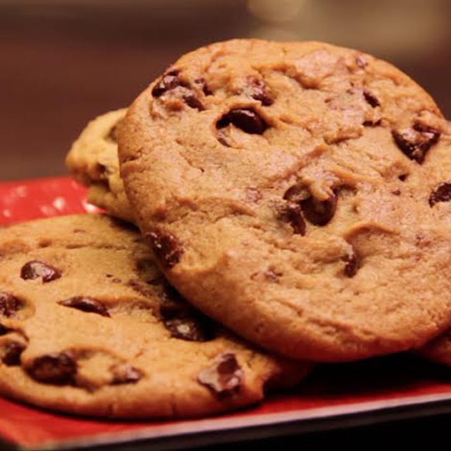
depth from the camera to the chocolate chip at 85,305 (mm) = 316
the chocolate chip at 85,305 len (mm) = 11
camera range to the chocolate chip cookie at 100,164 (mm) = 363
